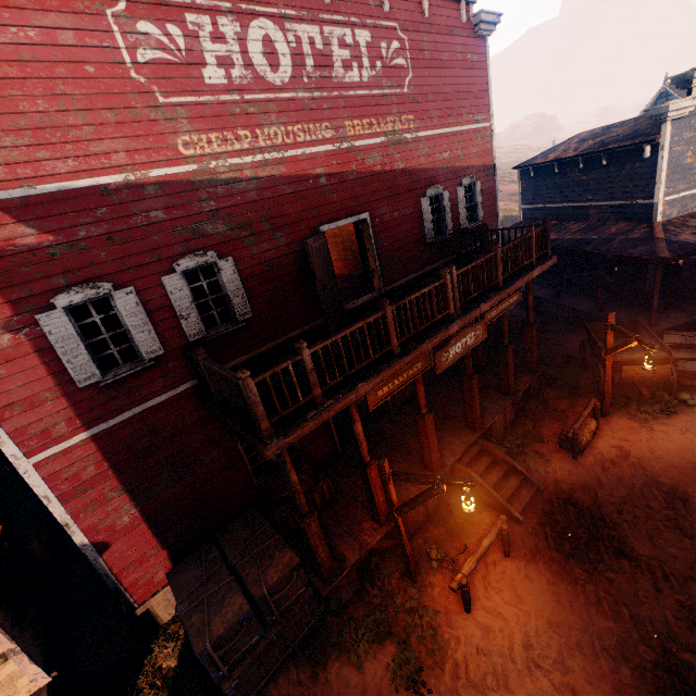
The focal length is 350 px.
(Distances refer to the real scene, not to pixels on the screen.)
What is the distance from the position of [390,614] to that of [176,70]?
11.3 meters

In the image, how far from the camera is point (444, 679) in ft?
19.6

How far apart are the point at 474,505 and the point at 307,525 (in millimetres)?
3043

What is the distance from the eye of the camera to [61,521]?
6.33 metres

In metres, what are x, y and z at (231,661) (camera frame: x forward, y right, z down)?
(6.05, -2.03, 5.46)

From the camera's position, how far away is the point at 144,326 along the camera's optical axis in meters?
6.65

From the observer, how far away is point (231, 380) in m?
5.47

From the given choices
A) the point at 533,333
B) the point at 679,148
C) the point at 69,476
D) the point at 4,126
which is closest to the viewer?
the point at 4,126

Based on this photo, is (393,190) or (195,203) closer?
(195,203)

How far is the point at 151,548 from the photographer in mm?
7461

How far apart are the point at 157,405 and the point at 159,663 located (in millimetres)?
5444

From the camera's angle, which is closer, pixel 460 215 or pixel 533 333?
pixel 533 333

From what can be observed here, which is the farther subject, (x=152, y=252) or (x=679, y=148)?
(x=679, y=148)

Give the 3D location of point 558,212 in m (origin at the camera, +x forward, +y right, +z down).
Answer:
(17.59, 10.64, -6.85)

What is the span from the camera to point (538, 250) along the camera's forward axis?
10.1 m

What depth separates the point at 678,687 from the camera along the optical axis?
528 cm

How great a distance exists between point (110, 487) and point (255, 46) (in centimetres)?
934

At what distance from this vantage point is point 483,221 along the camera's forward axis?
44.2 feet

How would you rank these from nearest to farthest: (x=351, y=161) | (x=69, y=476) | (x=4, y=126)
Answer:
1. (x=4, y=126)
2. (x=69, y=476)
3. (x=351, y=161)

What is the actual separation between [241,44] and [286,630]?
11.6 meters

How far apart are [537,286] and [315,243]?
15925 millimetres

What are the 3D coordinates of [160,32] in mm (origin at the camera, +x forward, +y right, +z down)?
(6133, -3306, -5567)

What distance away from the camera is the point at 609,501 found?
26.9 ft
